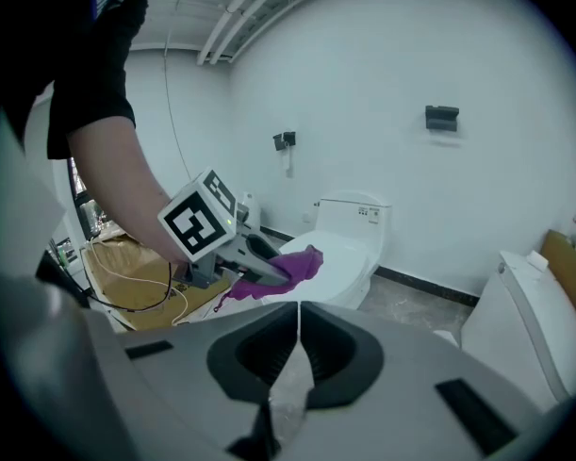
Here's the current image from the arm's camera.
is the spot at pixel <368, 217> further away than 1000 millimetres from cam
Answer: No
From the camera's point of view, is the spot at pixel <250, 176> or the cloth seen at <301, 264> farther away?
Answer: The spot at pixel <250, 176>
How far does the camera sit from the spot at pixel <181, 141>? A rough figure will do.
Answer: 1333 millimetres
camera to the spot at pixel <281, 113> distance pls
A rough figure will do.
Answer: 1086 millimetres
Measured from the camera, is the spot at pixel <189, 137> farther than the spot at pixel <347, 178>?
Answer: Yes
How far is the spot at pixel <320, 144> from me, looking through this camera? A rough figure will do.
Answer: 949 millimetres
